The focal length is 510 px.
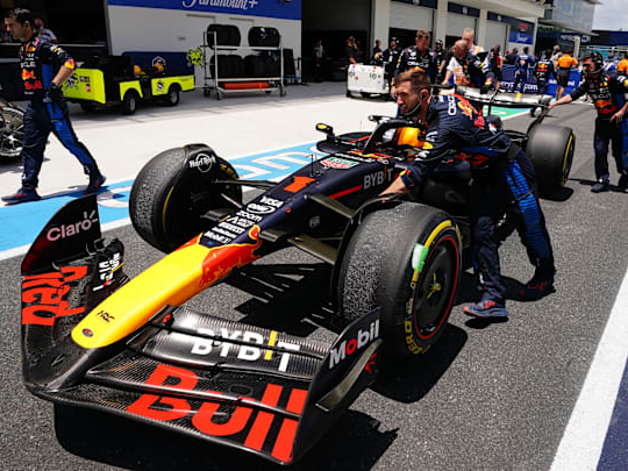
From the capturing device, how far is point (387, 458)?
228cm

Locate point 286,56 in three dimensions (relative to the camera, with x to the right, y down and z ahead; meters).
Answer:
(-1.13, -7.31, 20.88)

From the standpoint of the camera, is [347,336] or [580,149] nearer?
[347,336]

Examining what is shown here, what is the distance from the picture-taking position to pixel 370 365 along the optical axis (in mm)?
2213

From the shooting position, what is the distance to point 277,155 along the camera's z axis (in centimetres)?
863

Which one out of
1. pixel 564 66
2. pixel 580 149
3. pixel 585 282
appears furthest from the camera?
pixel 564 66

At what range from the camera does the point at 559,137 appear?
6193 millimetres

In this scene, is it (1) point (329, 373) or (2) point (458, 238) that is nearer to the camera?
(1) point (329, 373)

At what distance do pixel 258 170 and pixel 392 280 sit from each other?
525 centimetres

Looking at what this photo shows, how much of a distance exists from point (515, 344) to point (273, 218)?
1.70 metres

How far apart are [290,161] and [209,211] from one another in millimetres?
4501

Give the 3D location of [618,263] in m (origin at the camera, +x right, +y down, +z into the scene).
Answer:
(2.68, 0.25, 4.65)

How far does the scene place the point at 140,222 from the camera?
143 inches

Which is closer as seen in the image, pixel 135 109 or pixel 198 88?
pixel 135 109

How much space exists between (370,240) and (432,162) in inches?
37.2

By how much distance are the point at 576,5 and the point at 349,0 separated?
58424mm

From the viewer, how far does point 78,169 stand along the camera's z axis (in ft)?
24.1

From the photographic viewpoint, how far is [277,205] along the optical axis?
10.8 feet

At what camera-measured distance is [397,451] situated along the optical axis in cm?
232

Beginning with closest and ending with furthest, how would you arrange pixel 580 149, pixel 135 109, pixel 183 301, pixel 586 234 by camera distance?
1. pixel 183 301
2. pixel 586 234
3. pixel 580 149
4. pixel 135 109

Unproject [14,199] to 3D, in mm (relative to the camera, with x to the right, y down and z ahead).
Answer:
(-3457, -416, 5771)

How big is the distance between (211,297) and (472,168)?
6.65 feet

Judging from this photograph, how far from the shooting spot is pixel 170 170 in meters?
3.66
